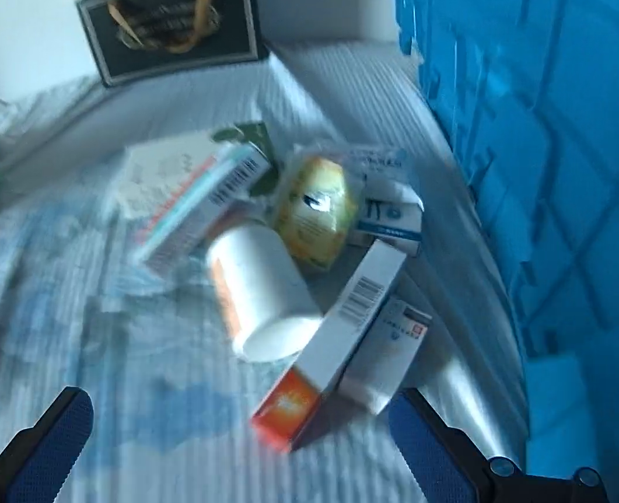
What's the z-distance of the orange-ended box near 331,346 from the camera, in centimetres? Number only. 18
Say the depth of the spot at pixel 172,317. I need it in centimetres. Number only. 23
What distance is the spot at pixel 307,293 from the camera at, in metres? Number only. 0.20
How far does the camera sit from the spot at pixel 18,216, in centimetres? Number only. 30
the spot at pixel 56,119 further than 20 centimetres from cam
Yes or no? yes
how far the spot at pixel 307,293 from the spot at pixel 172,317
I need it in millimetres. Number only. 103
